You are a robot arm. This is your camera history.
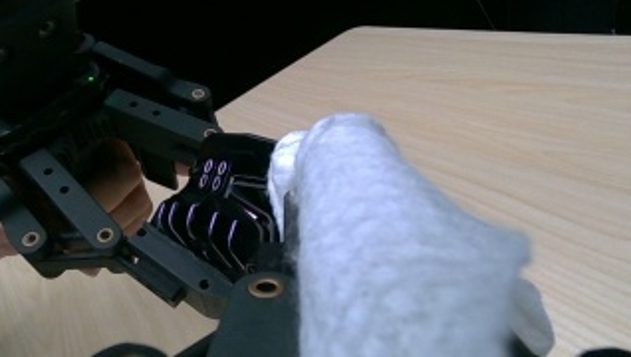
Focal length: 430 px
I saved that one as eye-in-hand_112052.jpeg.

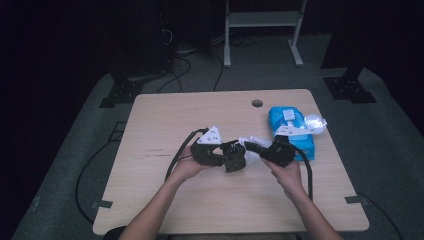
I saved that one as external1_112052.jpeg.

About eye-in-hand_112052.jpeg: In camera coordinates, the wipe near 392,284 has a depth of 6.2 cm.
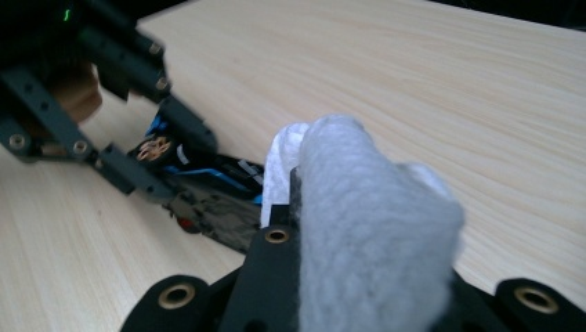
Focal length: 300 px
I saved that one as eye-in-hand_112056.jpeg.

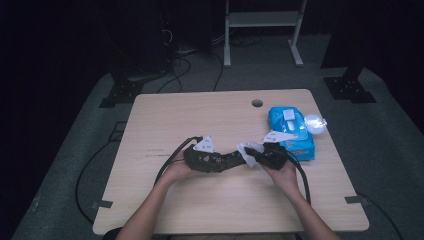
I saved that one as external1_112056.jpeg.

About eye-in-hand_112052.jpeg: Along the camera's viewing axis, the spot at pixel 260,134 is 47.0 cm out.
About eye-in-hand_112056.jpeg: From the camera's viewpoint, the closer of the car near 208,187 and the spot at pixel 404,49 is the car near 208,187.
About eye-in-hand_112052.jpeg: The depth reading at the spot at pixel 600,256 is 23.6 cm.
